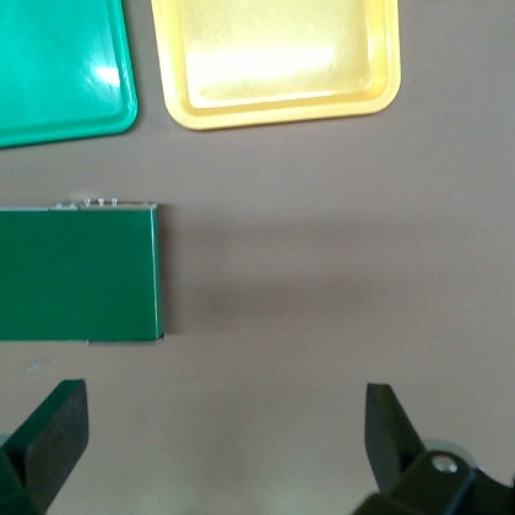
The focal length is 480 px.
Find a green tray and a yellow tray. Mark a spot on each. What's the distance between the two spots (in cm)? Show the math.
Green tray: pixel (6, 19), depth ~ 53.1 cm
Yellow tray: pixel (276, 17), depth ~ 53.4 cm
Difference across the image ~ 30.5 cm
Depth difference = 53.4 - 53.1 = 0.3 cm
Distance = sqrt(difference across the image**2 + depth difference**2) = sqrt(30.5**2 + 0.3**2) = 30.5 cm
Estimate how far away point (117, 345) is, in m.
0.609
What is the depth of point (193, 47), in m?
0.539
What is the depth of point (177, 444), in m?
0.637
